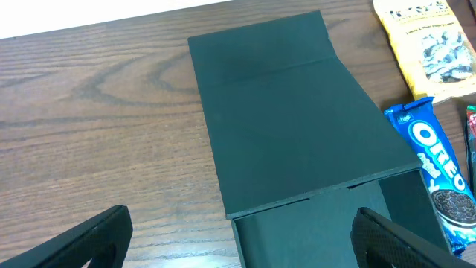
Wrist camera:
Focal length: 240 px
### how much further does the gripper need to advance to be level with the blue packet at [412, 117]
No need to be exact. Say it as you would aloud.
twenty-one centimetres

### How far do I shift left or right to line up with the blue packet at [412, 117]? No need to be exact. Say it as you would aloud.
right: twenty-two centimetres

